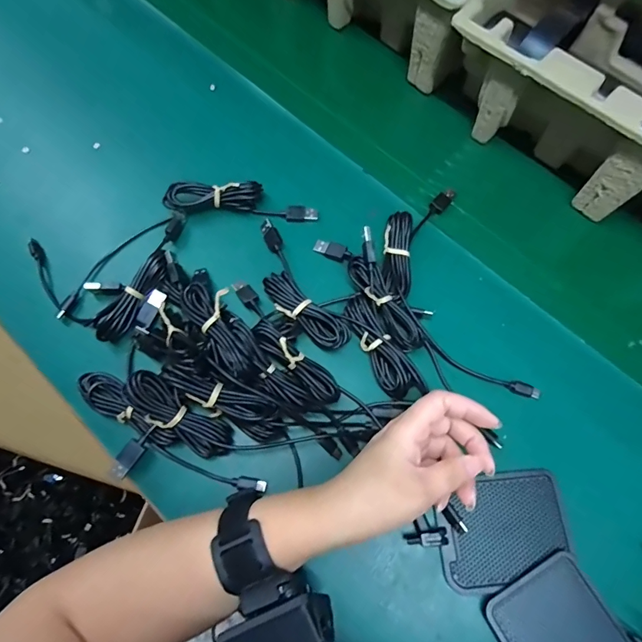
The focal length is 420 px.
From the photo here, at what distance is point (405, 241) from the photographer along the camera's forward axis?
0.389 metres

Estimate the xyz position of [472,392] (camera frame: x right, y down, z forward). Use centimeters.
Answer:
(13.0, 6.2, 36.5)

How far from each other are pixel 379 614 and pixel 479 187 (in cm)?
39.9

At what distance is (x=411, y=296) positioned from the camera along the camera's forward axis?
38.6 centimetres

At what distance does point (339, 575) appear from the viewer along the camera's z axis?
0.320m

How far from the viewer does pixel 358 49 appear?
530 millimetres

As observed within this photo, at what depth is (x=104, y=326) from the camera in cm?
36.0

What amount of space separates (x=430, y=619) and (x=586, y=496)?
0.510ft

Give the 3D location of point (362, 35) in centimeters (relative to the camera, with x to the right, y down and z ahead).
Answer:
(5.1, -34.8, 51.4)

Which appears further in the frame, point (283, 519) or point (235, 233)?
point (235, 233)

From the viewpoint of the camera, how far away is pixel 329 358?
370 mm

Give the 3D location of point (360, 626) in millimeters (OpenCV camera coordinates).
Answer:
(29, 225, 314)

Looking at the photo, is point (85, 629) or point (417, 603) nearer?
point (85, 629)

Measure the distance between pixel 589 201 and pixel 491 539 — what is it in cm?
31.9

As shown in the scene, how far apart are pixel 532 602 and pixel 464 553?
53 millimetres

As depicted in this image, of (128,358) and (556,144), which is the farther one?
(556,144)

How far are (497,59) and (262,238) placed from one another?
258mm

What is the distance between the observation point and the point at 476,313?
38.6 centimetres

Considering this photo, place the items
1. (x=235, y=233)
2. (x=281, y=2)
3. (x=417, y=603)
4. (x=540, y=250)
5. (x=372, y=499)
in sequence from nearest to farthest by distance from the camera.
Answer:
(x=372, y=499)
(x=417, y=603)
(x=235, y=233)
(x=540, y=250)
(x=281, y=2)

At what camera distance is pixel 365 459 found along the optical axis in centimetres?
27.5

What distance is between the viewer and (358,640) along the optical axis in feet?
1.028

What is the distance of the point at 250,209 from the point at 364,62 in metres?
0.281

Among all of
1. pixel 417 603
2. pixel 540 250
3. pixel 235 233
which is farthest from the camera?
pixel 540 250
